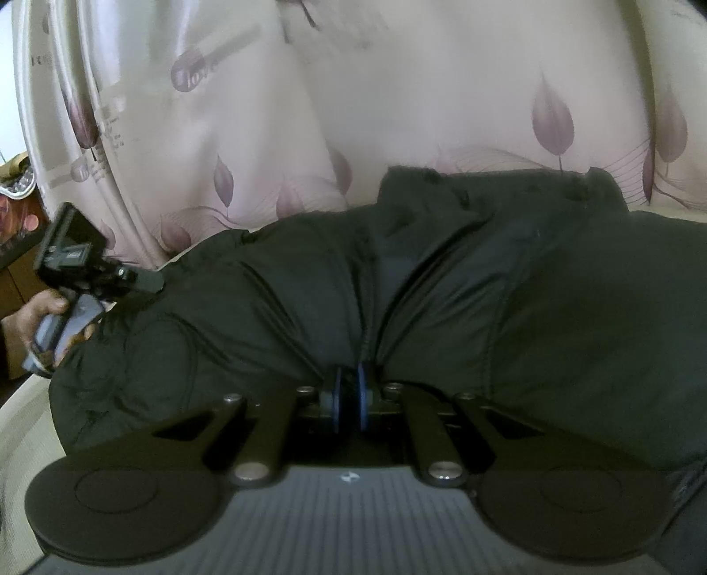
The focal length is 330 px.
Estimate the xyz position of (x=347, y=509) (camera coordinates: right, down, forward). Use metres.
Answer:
(0.000, 0.036, 0.046)

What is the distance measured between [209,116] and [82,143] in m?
0.359

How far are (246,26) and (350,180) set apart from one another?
0.295 m

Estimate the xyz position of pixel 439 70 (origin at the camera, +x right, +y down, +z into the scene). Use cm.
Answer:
(10.7, -25.7, 30.7)

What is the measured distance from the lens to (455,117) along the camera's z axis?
0.336 metres

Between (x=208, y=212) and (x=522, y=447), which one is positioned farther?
(x=208, y=212)

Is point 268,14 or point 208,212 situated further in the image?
point 208,212

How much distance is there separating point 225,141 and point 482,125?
40.0 cm

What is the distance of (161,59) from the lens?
400 mm

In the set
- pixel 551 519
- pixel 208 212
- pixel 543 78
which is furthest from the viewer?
pixel 208 212

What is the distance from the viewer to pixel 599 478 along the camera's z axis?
0.136ft

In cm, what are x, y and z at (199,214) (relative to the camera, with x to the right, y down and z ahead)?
(-29.0, -15.6, 59.1)

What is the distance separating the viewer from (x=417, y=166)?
1.265ft

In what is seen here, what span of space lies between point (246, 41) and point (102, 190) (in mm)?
464

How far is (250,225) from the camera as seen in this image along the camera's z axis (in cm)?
57.2

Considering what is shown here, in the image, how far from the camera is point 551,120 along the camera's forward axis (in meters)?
0.292

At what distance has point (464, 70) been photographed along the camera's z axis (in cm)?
29.8

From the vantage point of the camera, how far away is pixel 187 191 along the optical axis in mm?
552

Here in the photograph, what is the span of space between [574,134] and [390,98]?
22.7cm

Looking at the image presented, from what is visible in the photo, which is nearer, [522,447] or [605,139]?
[522,447]

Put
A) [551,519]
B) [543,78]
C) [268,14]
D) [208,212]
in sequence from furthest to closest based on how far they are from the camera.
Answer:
[208,212], [268,14], [543,78], [551,519]

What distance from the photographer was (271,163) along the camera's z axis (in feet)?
1.581

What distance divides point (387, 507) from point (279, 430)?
31 mm
